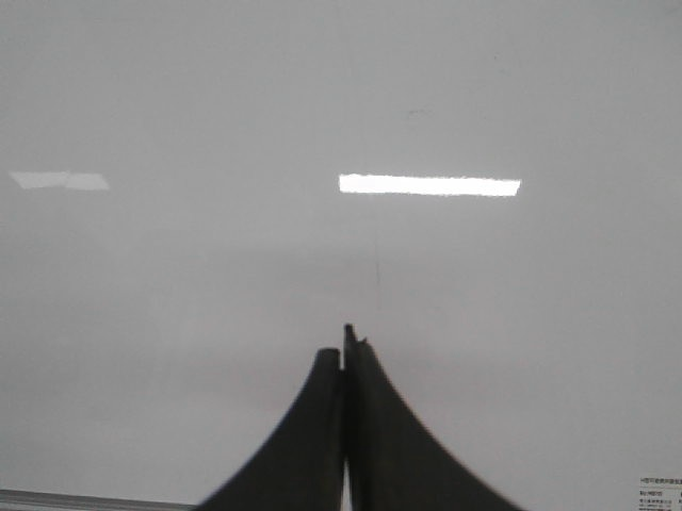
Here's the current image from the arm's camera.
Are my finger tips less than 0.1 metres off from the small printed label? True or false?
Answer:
false
